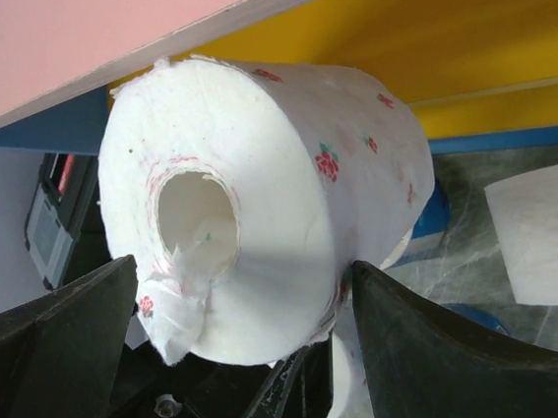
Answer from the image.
The surface at [426, 381] further away than the surface at [228, 222]?

No

The surface at [80, 181] — depth?

Roughly 577 millimetres

Give the depth of the surface at [33, 211] relative to the camera.

Roughly 682 millimetres

Between the surface at [312, 107] and the surface at [9, 37], how far is it?

Roughly 164 millimetres

does the surface at [312, 107] sit closer to the lens than the surface at [9, 37] does

Yes

So how far away from us is the surface at [218, 283] in this picture?

Roughly 148 millimetres

What is the Euclidean distance between the surface at [218, 283] and the surface at [426, 381]?

Roughly 84 millimetres

